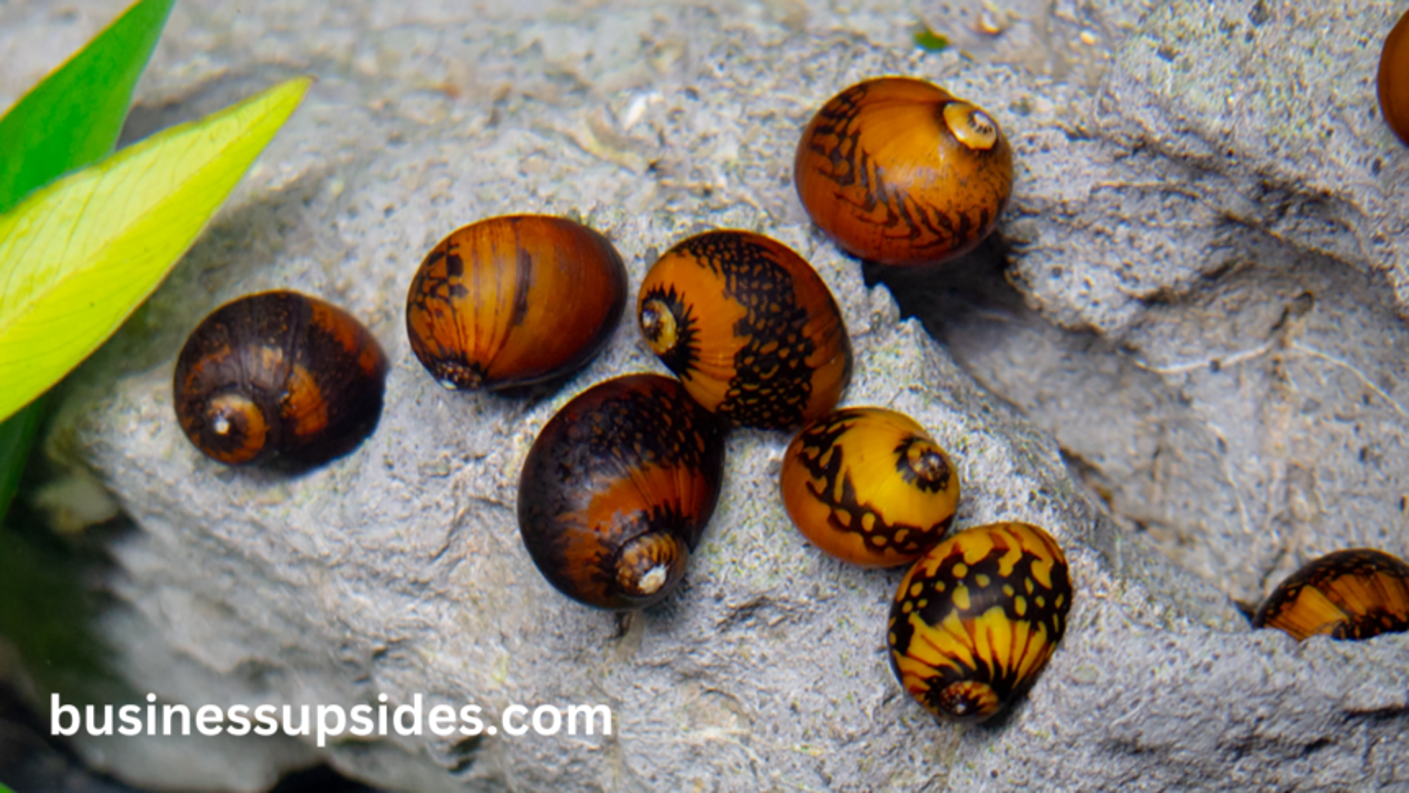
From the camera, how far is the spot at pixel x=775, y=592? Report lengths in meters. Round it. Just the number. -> 0.12
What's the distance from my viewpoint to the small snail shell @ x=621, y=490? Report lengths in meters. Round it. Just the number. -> 0.11
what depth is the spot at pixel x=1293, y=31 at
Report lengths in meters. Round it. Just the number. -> 0.13
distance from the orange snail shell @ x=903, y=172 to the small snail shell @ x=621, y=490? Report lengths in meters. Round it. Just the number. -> 0.04
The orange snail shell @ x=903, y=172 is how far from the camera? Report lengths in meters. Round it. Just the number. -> 0.12
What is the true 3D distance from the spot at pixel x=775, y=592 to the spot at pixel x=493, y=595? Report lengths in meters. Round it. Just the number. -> 0.03
